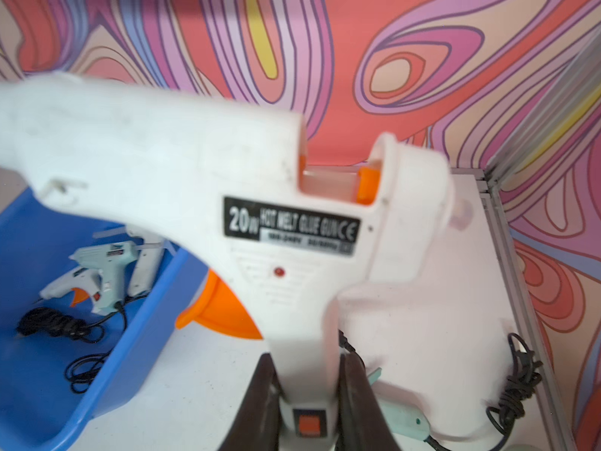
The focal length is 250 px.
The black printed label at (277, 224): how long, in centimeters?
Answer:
Around 3 cm.
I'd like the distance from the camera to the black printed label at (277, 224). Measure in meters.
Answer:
Around 0.05 m.
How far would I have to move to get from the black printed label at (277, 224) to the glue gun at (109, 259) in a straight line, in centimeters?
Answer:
Around 51 cm.
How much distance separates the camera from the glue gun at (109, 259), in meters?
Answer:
Around 0.43 m.
